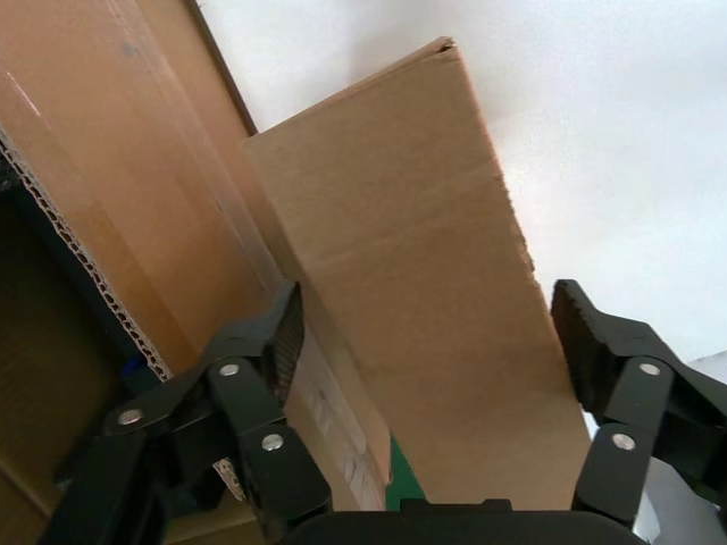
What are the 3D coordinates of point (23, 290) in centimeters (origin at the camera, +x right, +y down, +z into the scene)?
(-30.6, 1.6, 45.8)

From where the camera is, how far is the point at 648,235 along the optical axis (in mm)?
330

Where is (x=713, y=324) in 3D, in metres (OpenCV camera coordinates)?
(0.267, 0.040, 0.361)

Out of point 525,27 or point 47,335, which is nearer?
point 525,27

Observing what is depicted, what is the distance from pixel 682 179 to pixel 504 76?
5.51 inches

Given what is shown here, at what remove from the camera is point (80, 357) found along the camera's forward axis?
19.55 inches

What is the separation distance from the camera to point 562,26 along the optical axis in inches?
10.76

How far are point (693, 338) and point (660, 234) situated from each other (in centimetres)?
10.0

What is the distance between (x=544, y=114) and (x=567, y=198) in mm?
58

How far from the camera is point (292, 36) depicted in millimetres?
280

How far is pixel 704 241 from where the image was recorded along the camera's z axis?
33.1 centimetres

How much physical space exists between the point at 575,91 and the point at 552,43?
31 millimetres

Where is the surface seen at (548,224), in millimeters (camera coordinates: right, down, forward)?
(124, -32, 327)

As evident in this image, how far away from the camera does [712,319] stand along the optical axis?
1.176 ft

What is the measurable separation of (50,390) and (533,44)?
0.489 metres

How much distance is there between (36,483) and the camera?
429 millimetres

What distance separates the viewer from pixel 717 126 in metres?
0.298

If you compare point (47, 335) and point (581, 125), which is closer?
point (581, 125)

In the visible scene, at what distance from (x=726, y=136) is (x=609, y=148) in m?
0.076

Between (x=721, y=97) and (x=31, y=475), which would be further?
(x=31, y=475)

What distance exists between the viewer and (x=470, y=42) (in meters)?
0.277
